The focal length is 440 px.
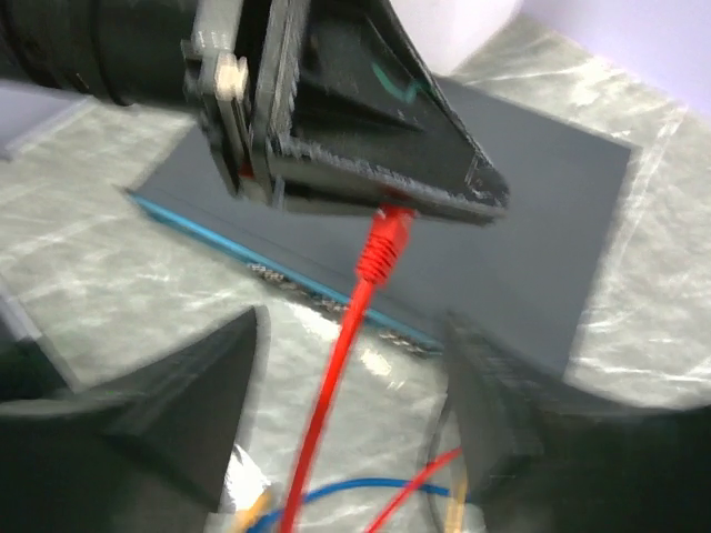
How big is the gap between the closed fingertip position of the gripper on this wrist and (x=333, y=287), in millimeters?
244

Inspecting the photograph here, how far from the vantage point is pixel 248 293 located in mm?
438

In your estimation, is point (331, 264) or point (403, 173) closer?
point (403, 173)

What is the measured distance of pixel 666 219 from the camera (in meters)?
0.47

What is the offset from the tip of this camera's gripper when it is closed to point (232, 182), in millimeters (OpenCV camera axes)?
(-38, -46, -3)

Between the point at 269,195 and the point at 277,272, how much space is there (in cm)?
26.0

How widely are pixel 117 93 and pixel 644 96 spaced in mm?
606

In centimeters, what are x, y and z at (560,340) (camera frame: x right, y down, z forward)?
(16.7, 6.5, 36.9)

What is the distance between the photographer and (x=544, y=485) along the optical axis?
6.2 centimetres

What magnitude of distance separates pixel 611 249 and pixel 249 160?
1.417 feet

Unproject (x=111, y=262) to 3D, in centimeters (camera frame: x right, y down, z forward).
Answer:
(-26.4, -0.2, 45.5)

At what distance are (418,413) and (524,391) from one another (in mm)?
329

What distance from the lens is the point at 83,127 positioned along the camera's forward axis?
1.745ft

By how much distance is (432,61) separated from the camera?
1.632 feet

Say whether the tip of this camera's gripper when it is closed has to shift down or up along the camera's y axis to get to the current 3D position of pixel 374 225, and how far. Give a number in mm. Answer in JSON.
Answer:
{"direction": "up", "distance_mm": 31}

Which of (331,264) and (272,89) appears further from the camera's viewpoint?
(331,264)

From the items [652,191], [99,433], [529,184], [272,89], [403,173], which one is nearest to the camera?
[99,433]

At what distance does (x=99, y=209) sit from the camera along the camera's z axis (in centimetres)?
48.2

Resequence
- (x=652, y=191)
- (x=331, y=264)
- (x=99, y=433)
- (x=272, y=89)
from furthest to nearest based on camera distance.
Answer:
(x=652, y=191)
(x=331, y=264)
(x=272, y=89)
(x=99, y=433)

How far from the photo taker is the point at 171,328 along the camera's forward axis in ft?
1.39

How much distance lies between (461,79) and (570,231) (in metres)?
0.26

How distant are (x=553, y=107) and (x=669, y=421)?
572 millimetres

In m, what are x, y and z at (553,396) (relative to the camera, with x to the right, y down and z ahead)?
(0.033, 0.023, 0.076)

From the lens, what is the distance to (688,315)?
42.2 centimetres

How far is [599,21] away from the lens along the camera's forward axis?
1.790ft

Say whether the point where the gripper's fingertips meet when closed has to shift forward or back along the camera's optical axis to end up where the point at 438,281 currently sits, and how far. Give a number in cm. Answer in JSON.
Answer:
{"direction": "forward", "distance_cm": 24.4}
